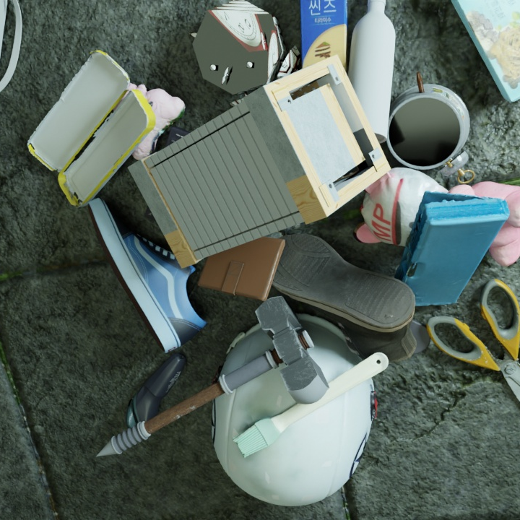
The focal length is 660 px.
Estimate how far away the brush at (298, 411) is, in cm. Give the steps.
Opposite edges: (239, 450), (383, 354)
Actual size parallel to the image plane ≈ 21.5 cm
Apparent size = √((383 - 239)² + (450 - 354)²) = 173 px
Depth = focal length × actual size / apparent size = 660 × 21.5 / 173 = 82.0 cm
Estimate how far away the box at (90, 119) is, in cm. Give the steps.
Opposite edges: (123, 69), (43, 165)
Actual size parallel to the image plane ≈ 17.0 cm
Apparent size = √((123 - 43)² + (165 - 69)²) = 125 px
Depth = focal length × actual size / apparent size = 660 × 17.0 / 125 = 89.8 cm
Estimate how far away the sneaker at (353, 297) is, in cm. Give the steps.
Opposite edges: (277, 267), (416, 342)
Actual size parallel to the image plane ≈ 21.1 cm
Apparent size = √((416 - 277)² + (342 - 267)²) = 158 px
Depth = focal length × actual size / apparent size = 660 × 21.1 / 158 = 88.1 cm
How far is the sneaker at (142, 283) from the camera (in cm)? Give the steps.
Opposite edges: (96, 198), (186, 342)
Actual size parallel to the image plane ≈ 24.6 cm
Apparent size = √((186 - 96)² + (342 - 198)²) = 170 px
Depth = focal length × actual size / apparent size = 660 × 24.6 / 170 = 95.5 cm
